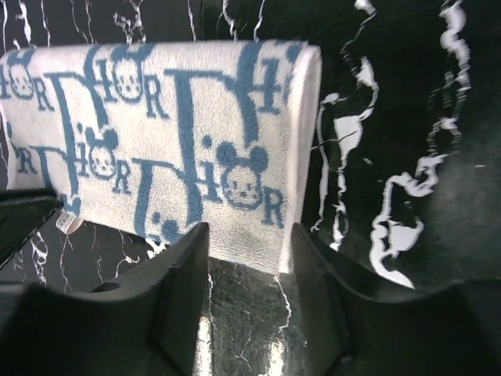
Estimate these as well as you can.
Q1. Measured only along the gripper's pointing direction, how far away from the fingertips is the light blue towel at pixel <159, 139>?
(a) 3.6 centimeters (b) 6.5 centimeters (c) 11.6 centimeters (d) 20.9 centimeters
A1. b

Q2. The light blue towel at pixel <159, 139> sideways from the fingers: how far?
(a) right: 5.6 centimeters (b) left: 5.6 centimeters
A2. b

